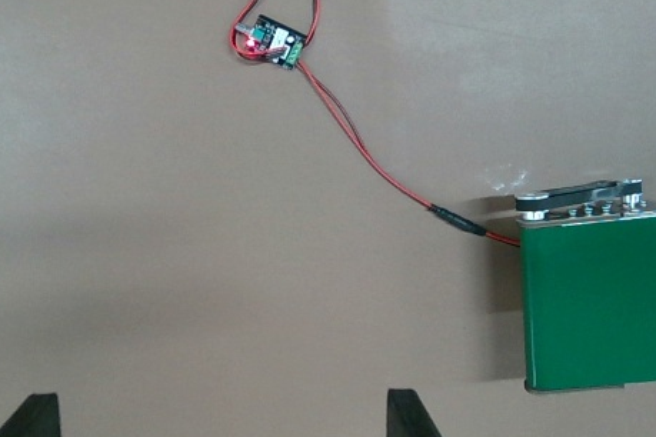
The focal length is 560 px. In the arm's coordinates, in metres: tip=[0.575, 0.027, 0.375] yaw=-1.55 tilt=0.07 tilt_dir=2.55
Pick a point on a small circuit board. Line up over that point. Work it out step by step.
Small circuit board: at (272, 34)
Going straight down, the gripper lands at: (267, 201)
Offset right in the picture: about 0.008 m
Offset up in the picture: about 0.158 m
Picture right, in the arm's axes = (cos(yaw), sin(yaw)) = (cos(-1.55), sin(-1.55)) = (0.021, -1.000)
Picture up, in the arm's axes = (-sin(yaw), cos(yaw)) = (1.000, 0.021)
Move = offset right * picture right + offset up * picture up = 0.008 * (0.021, -1.000) + 0.158 * (1.000, 0.021) = (0.158, -0.005) m
Goal = tip + move = (0.575, 0.027) + (0.158, -0.005) = (0.733, 0.022) m
Distance to move = sqrt(0.158^2 + (-0.005)^2) = 0.158 m
Already lined up (within 0.02 m)? 0.158 >= 0.02, so no
